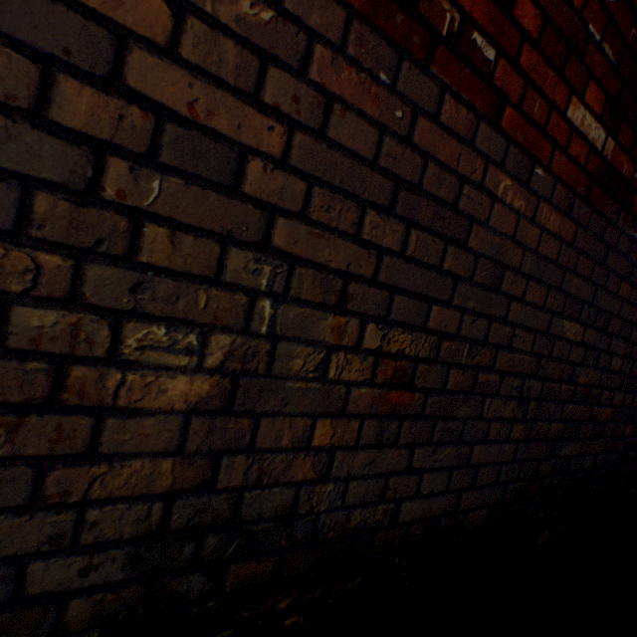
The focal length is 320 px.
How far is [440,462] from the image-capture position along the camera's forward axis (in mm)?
1110

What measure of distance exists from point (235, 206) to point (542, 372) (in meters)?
1.40

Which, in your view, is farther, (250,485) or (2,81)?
(250,485)

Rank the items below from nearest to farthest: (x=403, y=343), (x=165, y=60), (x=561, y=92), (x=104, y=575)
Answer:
(x=165, y=60), (x=104, y=575), (x=403, y=343), (x=561, y=92)

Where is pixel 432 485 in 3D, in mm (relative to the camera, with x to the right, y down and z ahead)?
(397, 580, 1108)

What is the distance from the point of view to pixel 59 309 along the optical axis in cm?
54

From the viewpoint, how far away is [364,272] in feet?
2.73

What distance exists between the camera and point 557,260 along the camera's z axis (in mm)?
1265

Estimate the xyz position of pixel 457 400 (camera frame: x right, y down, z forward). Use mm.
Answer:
(481, 284, 1103)

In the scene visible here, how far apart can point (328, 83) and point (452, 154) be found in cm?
42

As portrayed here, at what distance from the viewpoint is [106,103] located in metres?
0.53

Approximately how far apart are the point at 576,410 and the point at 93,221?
204 centimetres

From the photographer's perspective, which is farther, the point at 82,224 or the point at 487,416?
the point at 487,416

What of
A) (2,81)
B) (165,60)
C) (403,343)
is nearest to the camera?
(2,81)

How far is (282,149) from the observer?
0.68 metres

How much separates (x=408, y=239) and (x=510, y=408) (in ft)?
2.85

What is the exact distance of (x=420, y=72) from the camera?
2.65 ft

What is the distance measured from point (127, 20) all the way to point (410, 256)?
29.6 inches

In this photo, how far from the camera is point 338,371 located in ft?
2.76

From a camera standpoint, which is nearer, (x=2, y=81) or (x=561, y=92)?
(x=2, y=81)

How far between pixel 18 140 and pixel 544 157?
1.43 meters

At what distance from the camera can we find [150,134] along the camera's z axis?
564 millimetres

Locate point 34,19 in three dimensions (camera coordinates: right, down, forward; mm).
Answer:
(-422, -444, 473)
